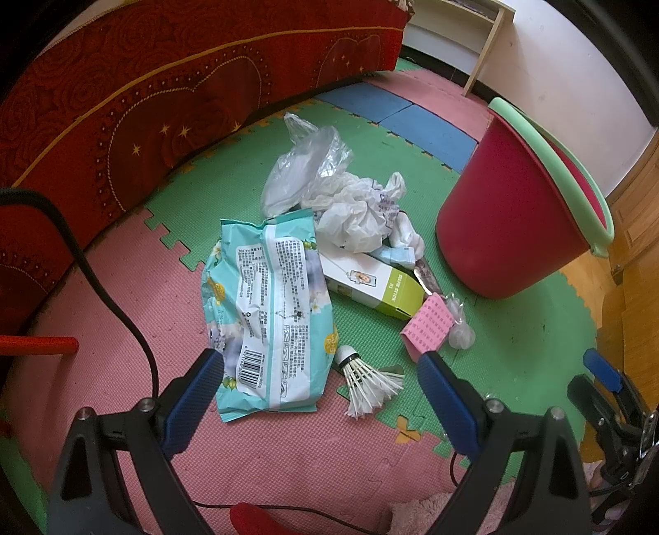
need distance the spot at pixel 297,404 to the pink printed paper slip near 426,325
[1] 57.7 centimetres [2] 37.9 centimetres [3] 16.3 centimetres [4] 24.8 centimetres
[3] 16.3 centimetres
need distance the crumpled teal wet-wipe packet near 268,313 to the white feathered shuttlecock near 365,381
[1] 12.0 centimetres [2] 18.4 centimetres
[1] 12.0 centimetres
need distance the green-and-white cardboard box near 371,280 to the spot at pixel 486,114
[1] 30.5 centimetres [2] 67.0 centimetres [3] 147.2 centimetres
[3] 147.2 centimetres
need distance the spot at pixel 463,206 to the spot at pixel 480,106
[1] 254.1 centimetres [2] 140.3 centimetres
[2] 140.3 centimetres
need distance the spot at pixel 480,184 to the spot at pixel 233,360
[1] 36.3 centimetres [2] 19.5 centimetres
[1] 36.3 centimetres
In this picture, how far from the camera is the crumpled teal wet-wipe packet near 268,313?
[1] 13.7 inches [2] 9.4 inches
[2] 9.4 inches
